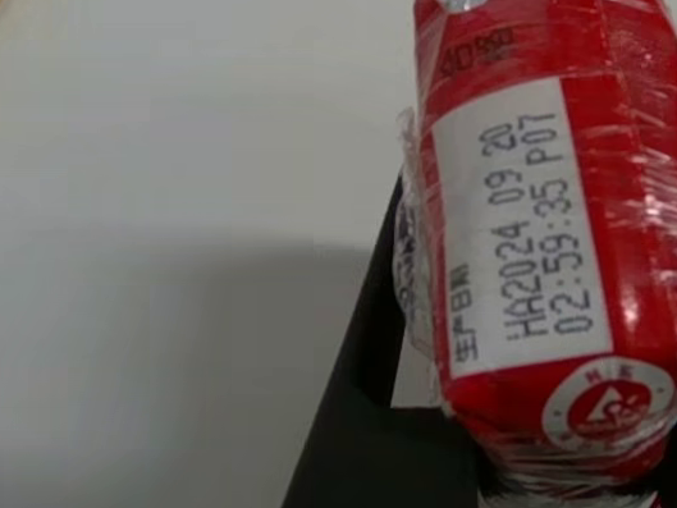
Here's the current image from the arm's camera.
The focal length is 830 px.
Question: how far away is the spot at pixel [316, 260] from the camera in this shot
Answer in cm. A rough figure will do. Just the number.
Answer: 21

Question: how far away is the spot at pixel [138, 484] from the camera in this shot
Answer in cm. A rough figure will do. Just the number.
Answer: 19

Question: how far away is the spot at pixel [274, 271] from the camera in this shot
Answer in cm. A rough figure will do. Just the number.
Answer: 21

Question: how far away is the spot at pixel [69, 264] from the camera in this shot
Answer in cm. A rough figure will do. Just the number.
Answer: 22

Question: how far away is the spot at pixel [232, 476] from the camera in this shot
Answer in cm. A rough figure will do. Just the number.
Answer: 19

Question: how far away is the spot at pixel [257, 435] from the camera in this shot
Answer in cm. A rough figure will do. Just the number.
Answer: 19

Question: Estimate the real-world distance between the spot at pixel [232, 476] and the spot at pixel [274, 271]. Answer in cm. A rough figure will do. Just the number.
Answer: 5

